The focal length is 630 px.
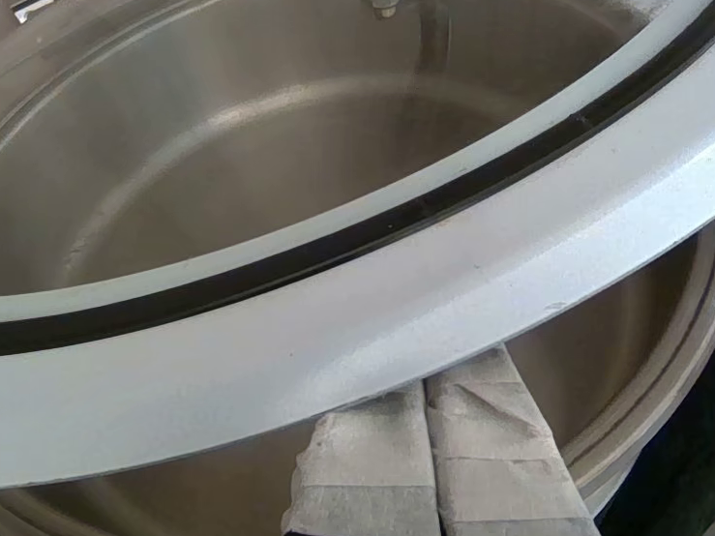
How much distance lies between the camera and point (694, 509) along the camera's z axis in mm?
257

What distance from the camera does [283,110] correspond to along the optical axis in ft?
1.249

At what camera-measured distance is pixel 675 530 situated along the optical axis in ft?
0.831

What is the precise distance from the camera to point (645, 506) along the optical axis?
263 mm

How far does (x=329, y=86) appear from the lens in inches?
14.90
